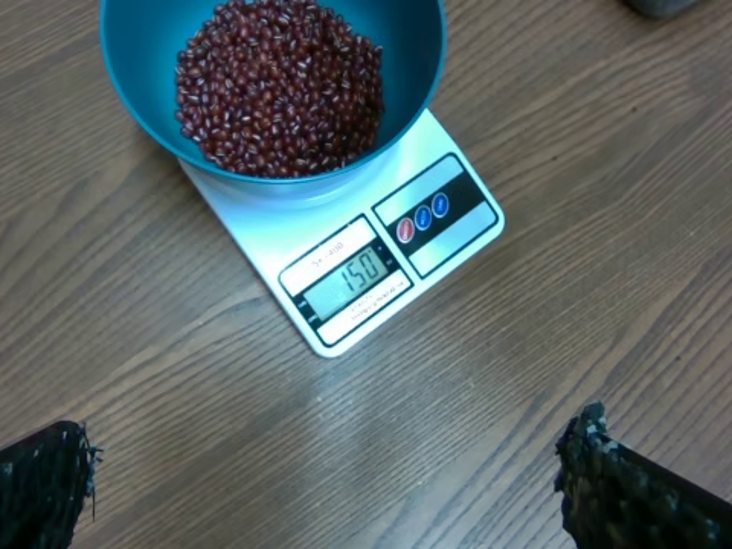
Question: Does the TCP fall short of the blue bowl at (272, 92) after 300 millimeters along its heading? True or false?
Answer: false

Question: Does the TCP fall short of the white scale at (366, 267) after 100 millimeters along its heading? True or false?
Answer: true

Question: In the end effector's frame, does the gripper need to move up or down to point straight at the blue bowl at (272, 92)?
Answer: up

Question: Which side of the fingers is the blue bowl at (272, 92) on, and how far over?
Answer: left: 1.3 inches

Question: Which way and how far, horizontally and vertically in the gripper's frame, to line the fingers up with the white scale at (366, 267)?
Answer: right: 0.9 inches and down: 2.3 inches

